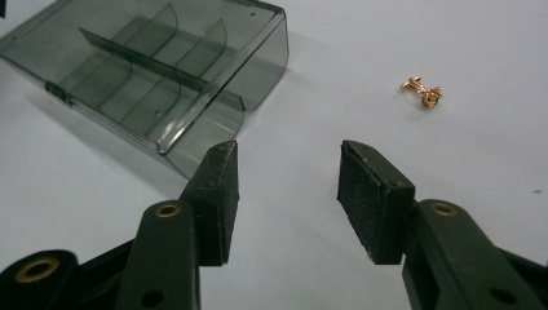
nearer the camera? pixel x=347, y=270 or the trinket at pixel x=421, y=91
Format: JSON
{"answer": "pixel x=347, y=270"}
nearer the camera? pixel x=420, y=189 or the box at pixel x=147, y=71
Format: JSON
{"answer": "pixel x=420, y=189"}
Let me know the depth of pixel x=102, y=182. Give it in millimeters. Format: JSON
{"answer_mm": 194}
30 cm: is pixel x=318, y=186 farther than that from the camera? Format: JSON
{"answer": false}
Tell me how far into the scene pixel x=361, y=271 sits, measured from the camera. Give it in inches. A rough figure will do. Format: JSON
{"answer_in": 6}
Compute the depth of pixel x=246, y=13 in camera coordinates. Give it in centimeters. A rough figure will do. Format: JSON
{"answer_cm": 20}
